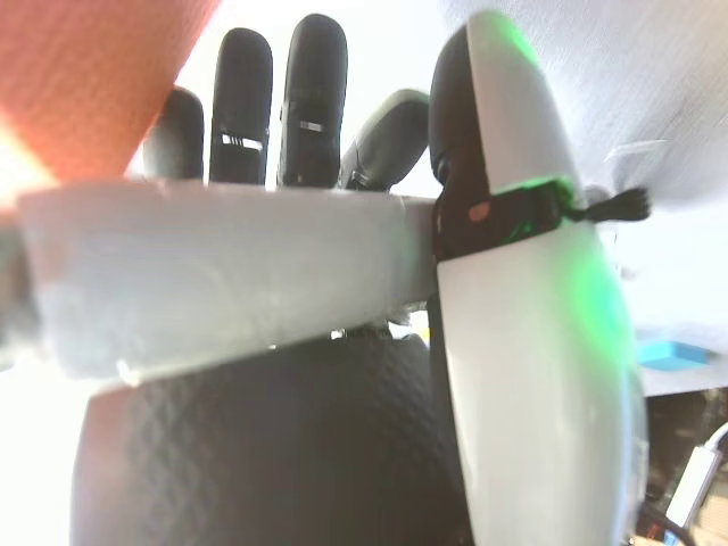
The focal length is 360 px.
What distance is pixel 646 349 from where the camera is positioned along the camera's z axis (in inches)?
12.72

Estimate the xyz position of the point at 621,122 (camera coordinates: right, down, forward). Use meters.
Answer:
(0.096, -0.064, 0.131)

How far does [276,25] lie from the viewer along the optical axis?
13.7cm

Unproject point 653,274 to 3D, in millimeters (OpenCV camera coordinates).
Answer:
(177, -11, 216)

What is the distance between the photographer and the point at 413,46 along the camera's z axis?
0.425 feet

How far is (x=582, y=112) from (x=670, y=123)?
0.030m

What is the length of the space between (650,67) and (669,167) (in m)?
0.051

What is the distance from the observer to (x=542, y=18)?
0.107 meters

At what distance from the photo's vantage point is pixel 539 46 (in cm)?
11.5

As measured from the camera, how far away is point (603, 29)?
10.4 cm

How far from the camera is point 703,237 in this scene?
0.563ft

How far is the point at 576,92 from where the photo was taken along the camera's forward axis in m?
0.126

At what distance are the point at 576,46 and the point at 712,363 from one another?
0.363 m

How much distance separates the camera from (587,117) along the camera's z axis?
0.134m

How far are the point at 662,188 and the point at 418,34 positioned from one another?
124mm

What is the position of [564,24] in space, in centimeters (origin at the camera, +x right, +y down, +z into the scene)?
(6.2, -8.3, 10.7)
